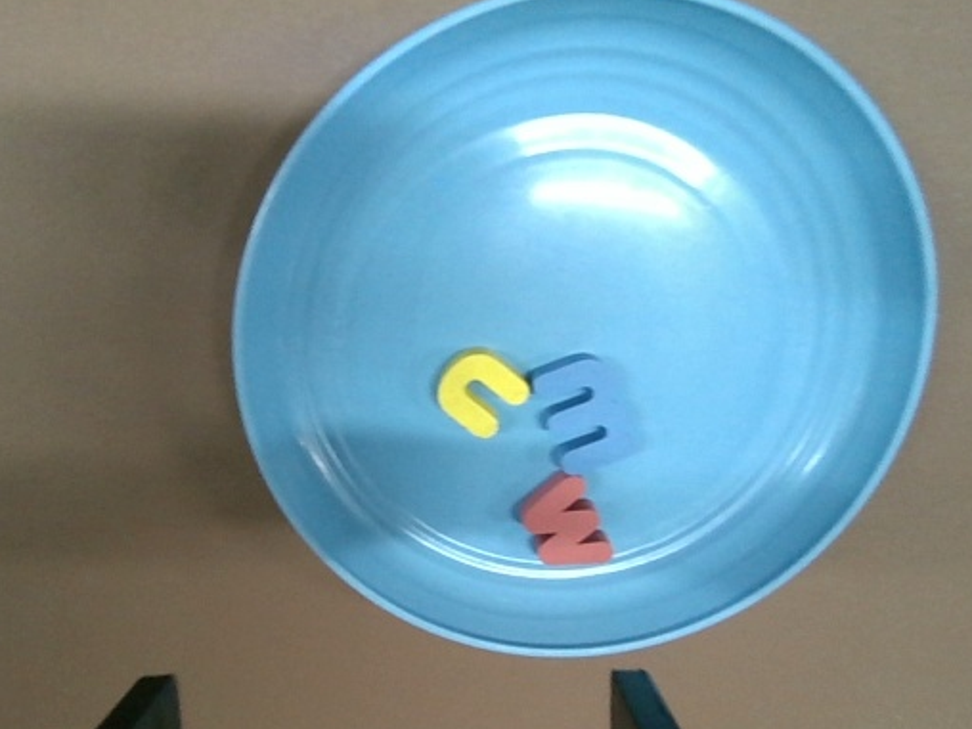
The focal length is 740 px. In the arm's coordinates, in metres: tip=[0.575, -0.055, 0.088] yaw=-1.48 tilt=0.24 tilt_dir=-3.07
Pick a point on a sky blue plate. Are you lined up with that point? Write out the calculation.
Sky blue plate: pixel (626, 173)
Going straight down, the gripper lands at: (411, 508)
Offset right in the picture ~ 0.064 m
Offset up in the picture ~ 0.104 m
Picture right, in the arm's axes = (cos(yaw), sin(yaw)) = (cos(-1.48), sin(-1.48)) = (0.091, -0.996)
Picture up, in the arm's axes = (-sin(yaw), cos(yaw)) = (0.996, 0.091)
Move = offset right * picture right + offset up * picture up = 0.064 * (0.091, -0.996) + 0.104 * (0.996, 0.091) = (0.109, -0.054) m
Goal = tip + move = (0.575, -0.055) + (0.109, -0.054) = (0.684, -0.109) m
Distance to move = sqrt(0.109**2 + (-0.054)**2) = 0.122 m
Lined up (within 0.02 m)? 0.122 >= 0.02, so no
